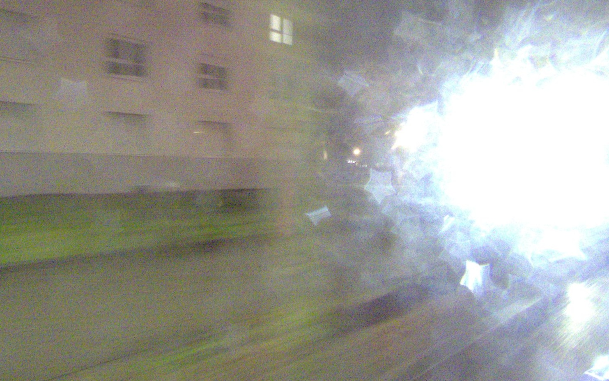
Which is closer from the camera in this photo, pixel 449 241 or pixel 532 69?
pixel 449 241

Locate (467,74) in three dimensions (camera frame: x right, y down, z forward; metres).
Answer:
(1.78, -1.23, 4.59)

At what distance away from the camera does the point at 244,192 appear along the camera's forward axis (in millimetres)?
15098

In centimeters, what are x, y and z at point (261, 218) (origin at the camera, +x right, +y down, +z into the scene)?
(-97, 59, 915)

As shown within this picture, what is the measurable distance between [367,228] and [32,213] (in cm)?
729

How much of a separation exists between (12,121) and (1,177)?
1.72m

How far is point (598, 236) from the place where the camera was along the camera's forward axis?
372 inches

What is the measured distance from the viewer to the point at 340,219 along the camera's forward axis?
31.0 ft

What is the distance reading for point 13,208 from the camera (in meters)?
8.90

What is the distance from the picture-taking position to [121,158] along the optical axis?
46.8ft

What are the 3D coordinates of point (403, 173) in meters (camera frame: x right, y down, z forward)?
(1.30, -0.22, 5.52)

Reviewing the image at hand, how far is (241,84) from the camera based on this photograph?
1785 cm

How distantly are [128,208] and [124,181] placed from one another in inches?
200

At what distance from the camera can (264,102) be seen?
18.8m

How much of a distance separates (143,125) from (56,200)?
5.01 metres

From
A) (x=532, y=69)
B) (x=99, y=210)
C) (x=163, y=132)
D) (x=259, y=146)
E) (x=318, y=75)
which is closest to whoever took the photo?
(x=318, y=75)

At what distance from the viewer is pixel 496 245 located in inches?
313

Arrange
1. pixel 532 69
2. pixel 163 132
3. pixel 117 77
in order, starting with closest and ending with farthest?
1. pixel 117 77
2. pixel 163 132
3. pixel 532 69

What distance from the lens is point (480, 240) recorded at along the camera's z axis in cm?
831

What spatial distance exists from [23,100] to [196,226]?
853 cm

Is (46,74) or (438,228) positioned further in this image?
(46,74)

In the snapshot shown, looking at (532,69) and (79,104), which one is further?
(532,69)

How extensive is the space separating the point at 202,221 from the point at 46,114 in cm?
792
